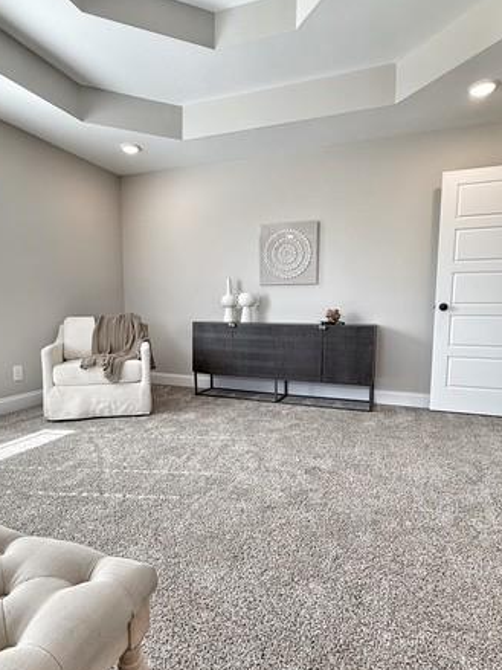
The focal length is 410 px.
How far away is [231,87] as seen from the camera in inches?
138

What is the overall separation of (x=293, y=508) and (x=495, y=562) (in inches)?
32.0

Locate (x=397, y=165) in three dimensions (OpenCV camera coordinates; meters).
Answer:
(1.33, -1.53, 3.83)

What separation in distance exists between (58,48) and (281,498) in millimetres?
3298

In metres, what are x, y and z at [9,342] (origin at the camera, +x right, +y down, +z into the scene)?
(-2.13, 0.08, 3.62)

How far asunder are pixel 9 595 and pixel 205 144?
392 centimetres

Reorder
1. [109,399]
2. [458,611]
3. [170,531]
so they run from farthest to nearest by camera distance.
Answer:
[109,399], [170,531], [458,611]

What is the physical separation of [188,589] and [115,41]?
325cm

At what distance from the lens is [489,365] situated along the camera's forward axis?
137 inches

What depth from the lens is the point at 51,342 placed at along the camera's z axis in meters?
4.02

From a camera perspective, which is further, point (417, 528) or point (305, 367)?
point (305, 367)

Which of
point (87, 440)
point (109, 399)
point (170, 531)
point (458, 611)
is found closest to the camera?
point (458, 611)

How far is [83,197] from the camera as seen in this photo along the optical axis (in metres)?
4.38

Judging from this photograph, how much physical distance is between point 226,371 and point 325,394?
3.36ft

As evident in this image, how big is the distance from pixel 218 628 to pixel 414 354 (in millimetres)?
3201

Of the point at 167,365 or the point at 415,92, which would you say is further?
the point at 167,365

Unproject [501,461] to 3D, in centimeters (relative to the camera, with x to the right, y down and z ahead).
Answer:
(151, 77, 248)

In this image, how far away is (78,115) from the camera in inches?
135

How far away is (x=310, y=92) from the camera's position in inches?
134

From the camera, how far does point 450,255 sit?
3546 mm

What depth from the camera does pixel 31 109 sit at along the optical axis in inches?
128

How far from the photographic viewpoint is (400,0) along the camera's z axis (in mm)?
2476

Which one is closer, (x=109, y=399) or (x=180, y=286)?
(x=109, y=399)
